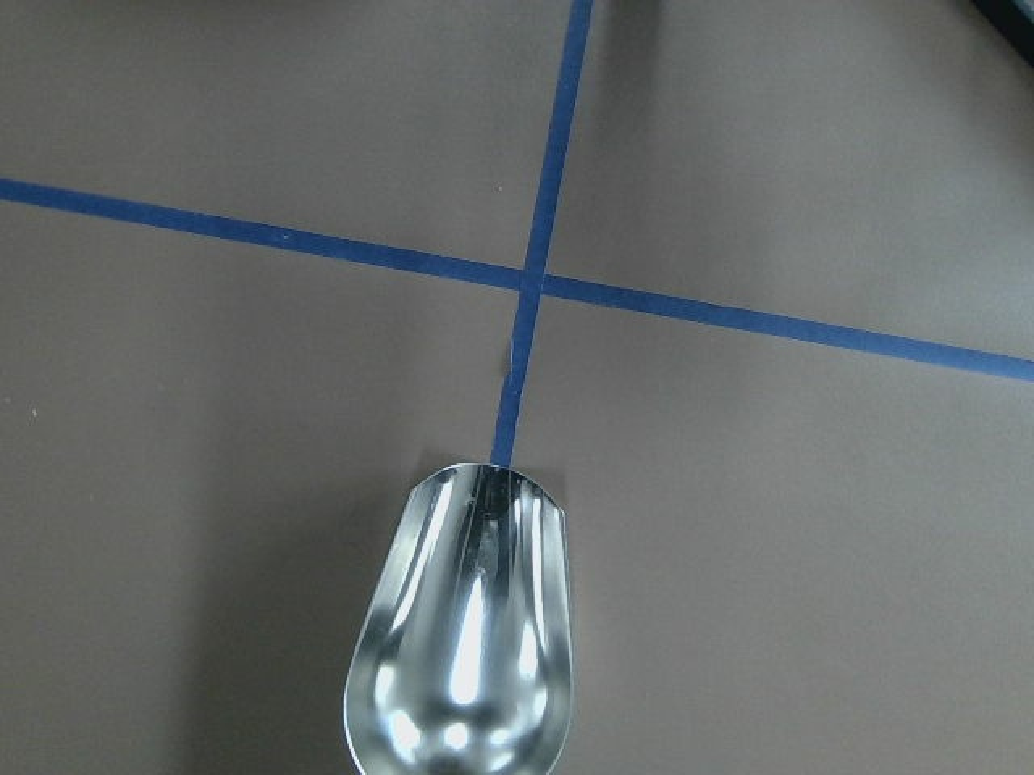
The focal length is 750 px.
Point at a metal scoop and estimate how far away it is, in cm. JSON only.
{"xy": [458, 690], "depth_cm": 32.8}
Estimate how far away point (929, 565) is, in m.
0.363
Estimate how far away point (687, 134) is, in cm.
35.8
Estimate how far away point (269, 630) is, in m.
0.354
